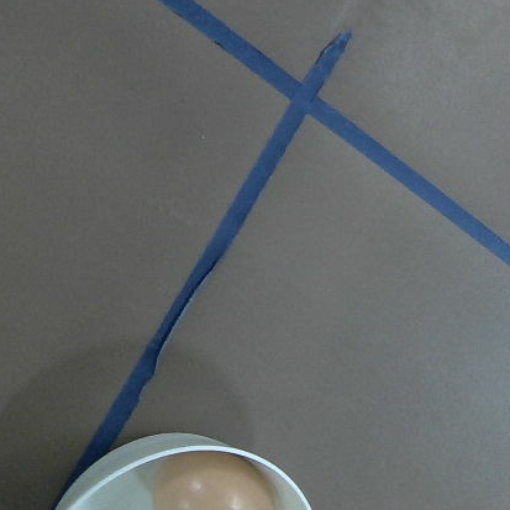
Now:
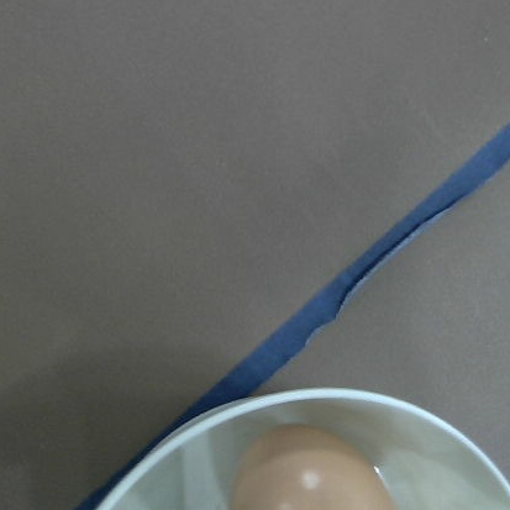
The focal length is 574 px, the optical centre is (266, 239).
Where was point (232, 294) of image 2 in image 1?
[75, 391]
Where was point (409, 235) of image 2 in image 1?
[188, 300]
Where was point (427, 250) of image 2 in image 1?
[205, 304]
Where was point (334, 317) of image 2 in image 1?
[153, 376]
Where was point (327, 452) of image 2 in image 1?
[168, 473]
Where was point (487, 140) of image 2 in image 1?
[225, 210]
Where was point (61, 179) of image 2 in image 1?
out of view
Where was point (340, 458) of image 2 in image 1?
[177, 473]
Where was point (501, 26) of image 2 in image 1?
[212, 120]
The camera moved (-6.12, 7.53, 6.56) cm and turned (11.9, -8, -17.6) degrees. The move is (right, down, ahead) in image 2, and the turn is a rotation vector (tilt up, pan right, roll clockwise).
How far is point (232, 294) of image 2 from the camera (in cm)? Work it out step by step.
Match in image 1: (75, 391)
Lens distortion: small
Without the rotation = (75, 391) rotated by (-11.9, 8, 17.6) degrees = (94, 460)
Shift in y = 460 - 294 = 166 px
Pixels from centre = 460 - 239 = 221 px
Depth = (focal length * move down - pixels from centre * move ahead) / shift = (574 * 7.53 - 221 * 6.56) / 166 = (4322.22 - 1449.76) / 166 = 2872.46 / 166 = 17.3 cm
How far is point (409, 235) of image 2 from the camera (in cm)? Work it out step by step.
Match in image 1: (188, 300)
Lens distortion: small
Without the rotation = (188, 300) rotated by (-11.9, 8, 17.6) degrees = (232, 406)
Shift in x = 232 - 409 = -177 px
Pixels from centre = 232 - 266 = -34 px
Depth = (focal length * move right - pixels from centre * move ahead) / shift = (574 * (-6.12) - (-34) * 6.56) / (-177) = (-3512.88 - (-223.04)) / (-177) = -3289.84 / (-177) = 18.6 cm
